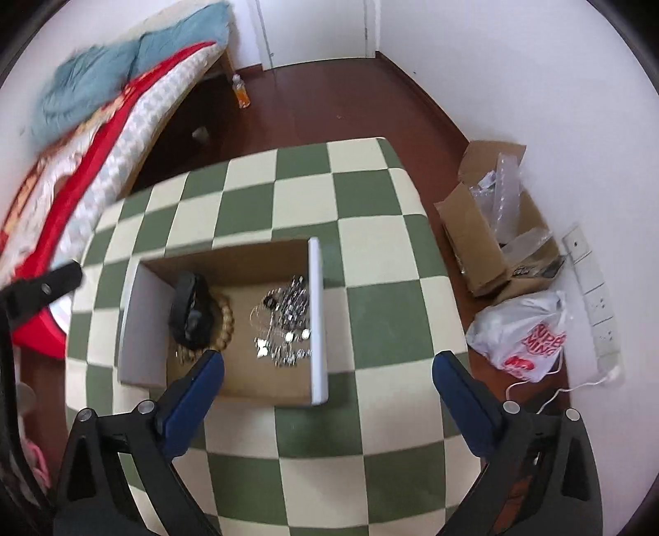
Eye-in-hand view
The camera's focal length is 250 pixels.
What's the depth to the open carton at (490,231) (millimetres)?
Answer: 546 mm
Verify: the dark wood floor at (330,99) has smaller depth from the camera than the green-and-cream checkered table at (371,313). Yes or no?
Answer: no
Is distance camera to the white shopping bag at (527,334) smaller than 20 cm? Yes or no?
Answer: no
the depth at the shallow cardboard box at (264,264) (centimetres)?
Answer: 22.6 cm
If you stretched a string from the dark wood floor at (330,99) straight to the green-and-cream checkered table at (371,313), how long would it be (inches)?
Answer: 57.2 in
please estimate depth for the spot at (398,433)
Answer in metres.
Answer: 0.193 m
